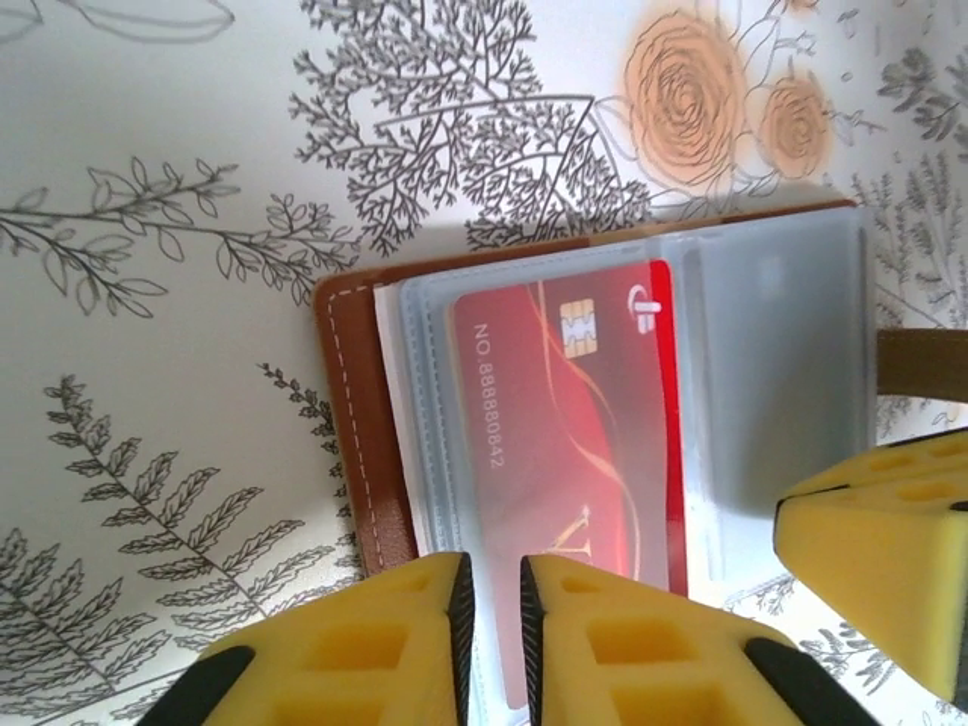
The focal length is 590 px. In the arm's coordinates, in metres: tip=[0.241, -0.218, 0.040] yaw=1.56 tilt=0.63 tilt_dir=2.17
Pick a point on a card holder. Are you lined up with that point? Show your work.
Card holder: pixel (357, 431)
Spot straight below the gripper: (447, 539)
Gap right in the image ≈ -0.014 m
Gap up in the image ≈ 0.021 m
Image right, in the arm's axes = (cos(yaw), sin(yaw)) = (cos(1.56), sin(1.56)) = (0.011, 1.000)
Image up, in the arm's axes = (-sin(yaw), cos(yaw)) = (-1.000, 0.011)
Move = gap right × image right + gap up × image up = -0.014 × (0.011, 1.000) + 0.021 × (-1.000, 0.011) = (-0.021, -0.014) m
New position = tip + move = (0.241, -0.218) + (-0.021, -0.014) = (0.220, -0.232) m
Distance to move = √((-0.021)² + (-0.014)²) = 0.025 m
Lined up (within 0.02 m)? 0.025 ≥ 0.02, so no
